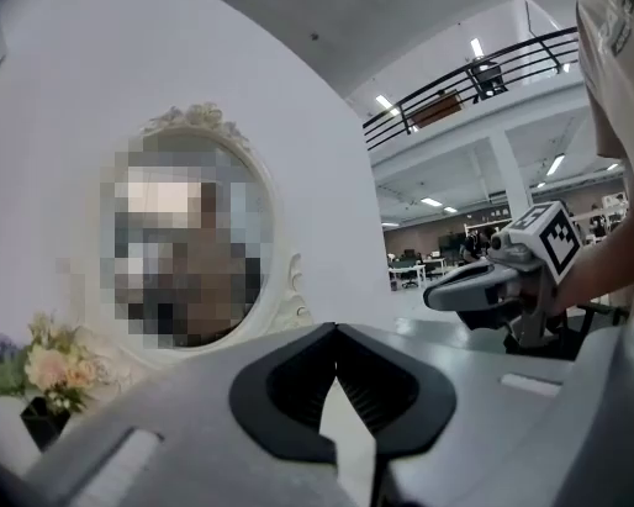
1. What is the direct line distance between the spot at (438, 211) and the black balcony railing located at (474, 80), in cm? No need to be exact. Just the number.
398
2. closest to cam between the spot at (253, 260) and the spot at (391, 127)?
spot at (253, 260)
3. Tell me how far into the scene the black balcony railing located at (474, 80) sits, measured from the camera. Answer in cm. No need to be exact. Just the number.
154
